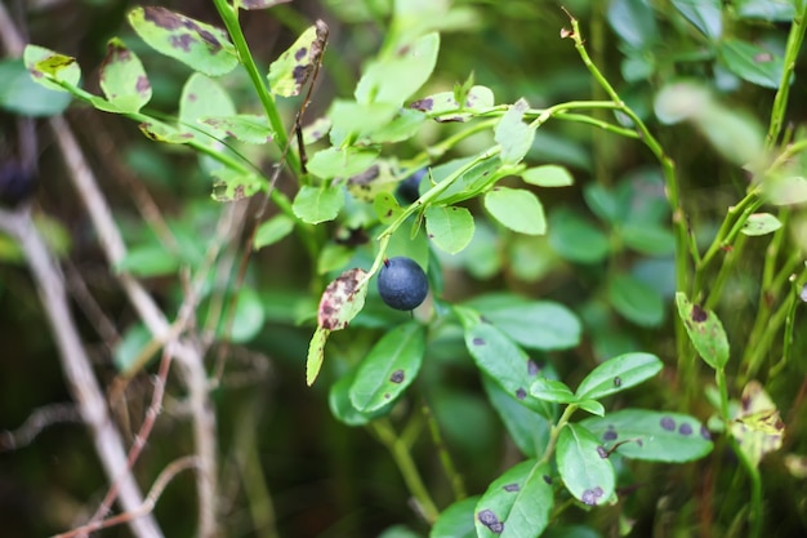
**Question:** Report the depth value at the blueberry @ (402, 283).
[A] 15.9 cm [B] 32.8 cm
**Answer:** A

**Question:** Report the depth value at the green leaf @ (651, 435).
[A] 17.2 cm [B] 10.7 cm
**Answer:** A

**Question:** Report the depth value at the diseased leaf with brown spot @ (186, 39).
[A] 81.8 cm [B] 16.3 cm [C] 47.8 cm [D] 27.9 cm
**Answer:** B

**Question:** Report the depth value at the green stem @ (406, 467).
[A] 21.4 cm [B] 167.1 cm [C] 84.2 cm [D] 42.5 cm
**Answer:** A

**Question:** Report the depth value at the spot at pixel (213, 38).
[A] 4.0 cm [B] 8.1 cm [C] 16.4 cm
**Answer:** C

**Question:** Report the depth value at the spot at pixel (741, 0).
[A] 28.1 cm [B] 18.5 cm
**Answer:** B

